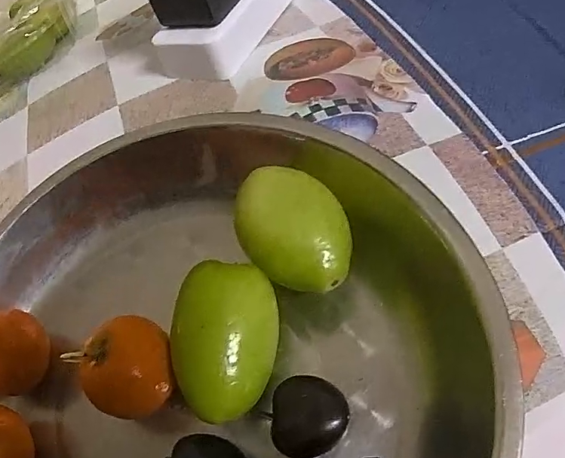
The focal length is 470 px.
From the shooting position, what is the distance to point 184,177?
20.8 cm

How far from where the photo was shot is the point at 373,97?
0.235 metres

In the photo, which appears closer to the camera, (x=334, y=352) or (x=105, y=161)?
(x=334, y=352)

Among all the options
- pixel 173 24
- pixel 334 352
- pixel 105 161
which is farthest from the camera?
pixel 173 24

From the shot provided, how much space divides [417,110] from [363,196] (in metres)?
0.081

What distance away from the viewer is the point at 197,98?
0.260 m

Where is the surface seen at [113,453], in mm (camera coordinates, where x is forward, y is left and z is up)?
(157, 67, -85)

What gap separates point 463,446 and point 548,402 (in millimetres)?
44

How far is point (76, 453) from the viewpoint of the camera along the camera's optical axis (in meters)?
0.159

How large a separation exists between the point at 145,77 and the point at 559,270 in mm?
258

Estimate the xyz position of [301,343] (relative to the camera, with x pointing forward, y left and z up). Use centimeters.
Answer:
(16.9, -0.7, -4.3)

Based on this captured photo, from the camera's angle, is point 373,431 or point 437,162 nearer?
point 373,431

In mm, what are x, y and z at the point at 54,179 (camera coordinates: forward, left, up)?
(199, 105, 28)

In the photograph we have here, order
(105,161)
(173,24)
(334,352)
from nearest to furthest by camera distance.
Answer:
(334,352) → (105,161) → (173,24)

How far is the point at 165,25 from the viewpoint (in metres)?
0.254

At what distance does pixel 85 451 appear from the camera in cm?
15.9

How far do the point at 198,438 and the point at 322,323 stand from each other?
64 mm

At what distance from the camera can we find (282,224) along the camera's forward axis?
159 mm

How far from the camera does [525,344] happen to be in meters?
0.153

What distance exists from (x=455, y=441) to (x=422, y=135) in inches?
5.61

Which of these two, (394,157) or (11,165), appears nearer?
(394,157)

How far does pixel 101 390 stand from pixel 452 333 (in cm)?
12.1

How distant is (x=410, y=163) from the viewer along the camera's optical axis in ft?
0.678
